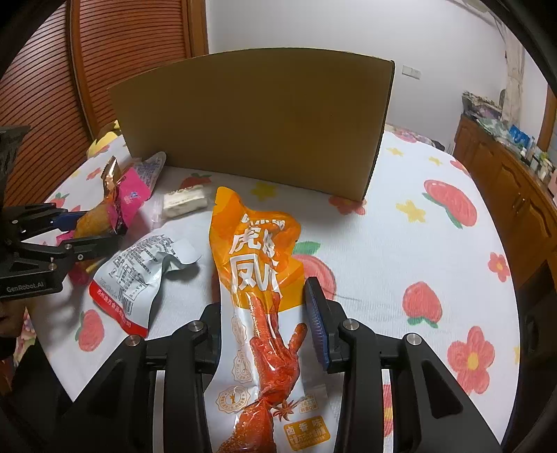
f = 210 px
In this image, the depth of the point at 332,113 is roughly 130 millimetres.
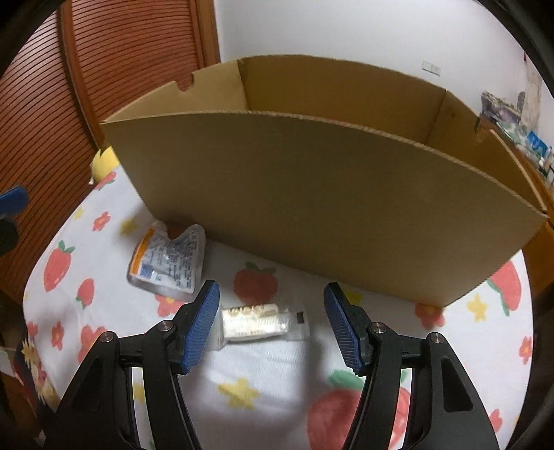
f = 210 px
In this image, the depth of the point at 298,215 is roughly 113 millimetres.
